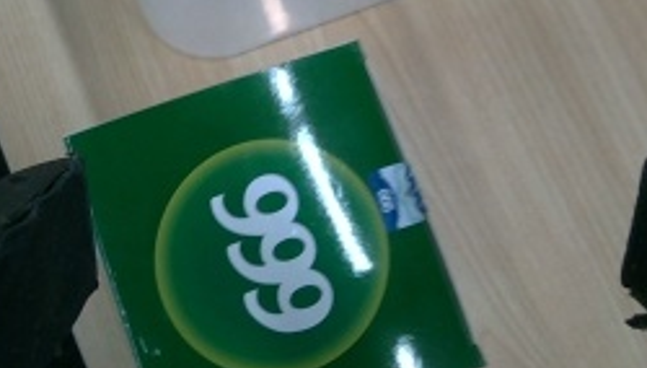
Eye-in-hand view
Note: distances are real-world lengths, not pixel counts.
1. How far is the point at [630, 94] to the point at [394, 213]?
About 157 mm
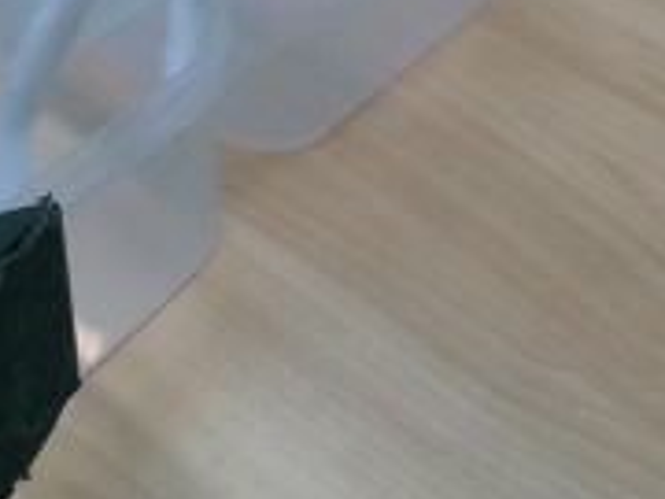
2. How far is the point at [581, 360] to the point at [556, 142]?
About 99 mm
